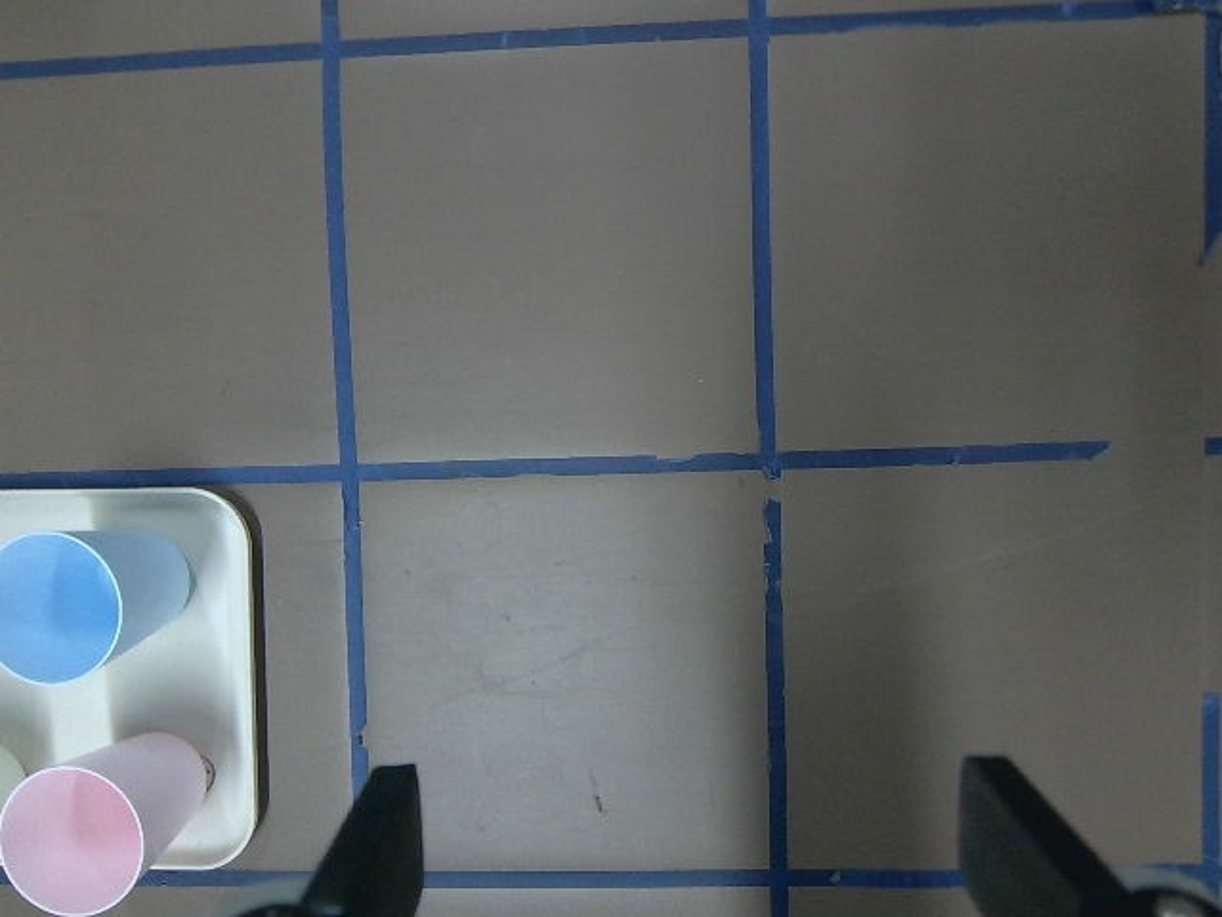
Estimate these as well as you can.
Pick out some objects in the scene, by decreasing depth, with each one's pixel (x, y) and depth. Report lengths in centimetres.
- white tray: [193, 681]; 51.2 cm
- pink plastic cup: [77, 835]; 46.4 cm
- blue plastic cup: [75, 602]; 45.4 cm

